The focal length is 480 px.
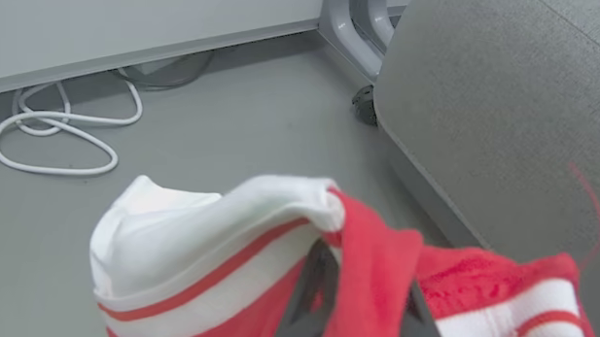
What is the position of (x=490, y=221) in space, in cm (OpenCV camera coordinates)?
(19.1, 5.3, 45.5)

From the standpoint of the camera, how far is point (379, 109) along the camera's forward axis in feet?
1.938

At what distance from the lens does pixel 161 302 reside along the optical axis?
4.62 inches

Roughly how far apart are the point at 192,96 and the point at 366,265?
704mm

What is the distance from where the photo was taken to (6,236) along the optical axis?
56.1cm

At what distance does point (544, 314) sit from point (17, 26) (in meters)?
0.635

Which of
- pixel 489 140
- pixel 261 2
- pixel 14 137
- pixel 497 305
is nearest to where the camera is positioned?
pixel 497 305

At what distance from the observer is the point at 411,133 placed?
536 millimetres

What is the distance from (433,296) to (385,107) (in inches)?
19.50

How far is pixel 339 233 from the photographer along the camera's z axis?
8.5 cm

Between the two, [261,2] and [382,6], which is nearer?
[261,2]

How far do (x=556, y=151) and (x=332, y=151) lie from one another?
0.376 m

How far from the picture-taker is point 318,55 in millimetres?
863

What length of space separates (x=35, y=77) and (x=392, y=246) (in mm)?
652

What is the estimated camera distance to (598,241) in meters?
0.351

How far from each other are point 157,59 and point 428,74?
391 mm

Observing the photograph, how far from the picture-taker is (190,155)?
0.673 metres

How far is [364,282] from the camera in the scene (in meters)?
0.075

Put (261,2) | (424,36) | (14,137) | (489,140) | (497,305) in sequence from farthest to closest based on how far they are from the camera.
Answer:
(261,2) > (14,137) > (424,36) > (489,140) > (497,305)

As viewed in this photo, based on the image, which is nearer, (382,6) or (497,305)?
(497,305)

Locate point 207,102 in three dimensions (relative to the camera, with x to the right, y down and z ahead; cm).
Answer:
(-13.4, -9.7, 74.6)

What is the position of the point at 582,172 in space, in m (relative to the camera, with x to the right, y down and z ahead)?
(0.225, 0.001, 0.355)
